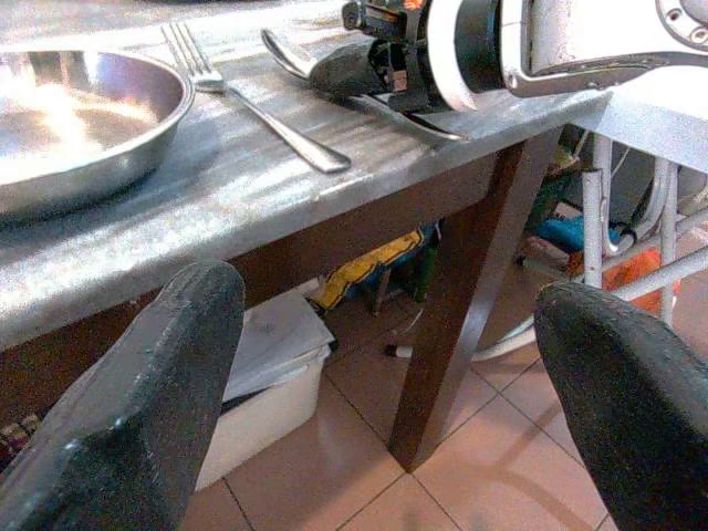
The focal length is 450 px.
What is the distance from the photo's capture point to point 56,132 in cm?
24.0

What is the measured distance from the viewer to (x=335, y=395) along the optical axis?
0.95 meters

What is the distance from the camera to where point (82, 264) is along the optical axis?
0.571ft

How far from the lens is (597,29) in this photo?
18.4cm

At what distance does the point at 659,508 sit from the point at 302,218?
0.18 metres

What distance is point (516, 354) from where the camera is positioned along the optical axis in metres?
1.08

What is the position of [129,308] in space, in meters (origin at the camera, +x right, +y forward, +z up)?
(-0.095, 0.186, -0.018)

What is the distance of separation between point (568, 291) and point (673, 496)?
0.04 m

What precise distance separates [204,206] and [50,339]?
0.266ft

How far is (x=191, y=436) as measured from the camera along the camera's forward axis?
7.5 cm

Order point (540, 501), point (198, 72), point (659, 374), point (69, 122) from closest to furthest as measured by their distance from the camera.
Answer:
point (659, 374) < point (69, 122) < point (198, 72) < point (540, 501)

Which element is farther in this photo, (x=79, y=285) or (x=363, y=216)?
(x=363, y=216)

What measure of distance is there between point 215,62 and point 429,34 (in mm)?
200

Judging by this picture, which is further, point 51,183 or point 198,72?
point 198,72

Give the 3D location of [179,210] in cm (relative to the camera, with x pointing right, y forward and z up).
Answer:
(-8.2, 20.5, 2.5)

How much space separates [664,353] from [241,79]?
0.33m

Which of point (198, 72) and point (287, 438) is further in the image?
point (287, 438)

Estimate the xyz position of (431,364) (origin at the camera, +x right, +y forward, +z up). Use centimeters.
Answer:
(10.0, 62.8, -13.8)

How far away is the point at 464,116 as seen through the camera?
0.30 meters

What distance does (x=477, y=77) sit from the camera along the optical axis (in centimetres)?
22.8

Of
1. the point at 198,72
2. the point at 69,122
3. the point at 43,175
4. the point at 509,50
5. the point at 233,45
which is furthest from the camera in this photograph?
the point at 233,45

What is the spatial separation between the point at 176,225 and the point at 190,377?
0.14 metres

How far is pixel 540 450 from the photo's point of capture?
35.79 inches
